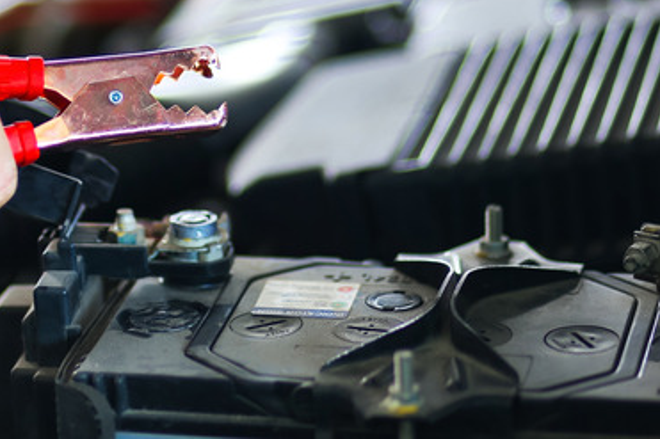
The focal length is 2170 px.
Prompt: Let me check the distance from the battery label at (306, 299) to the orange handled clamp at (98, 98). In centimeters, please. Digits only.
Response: 10.7

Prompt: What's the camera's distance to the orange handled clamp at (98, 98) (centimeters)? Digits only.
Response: 73.6

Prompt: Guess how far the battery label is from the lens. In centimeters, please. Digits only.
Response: 76.6

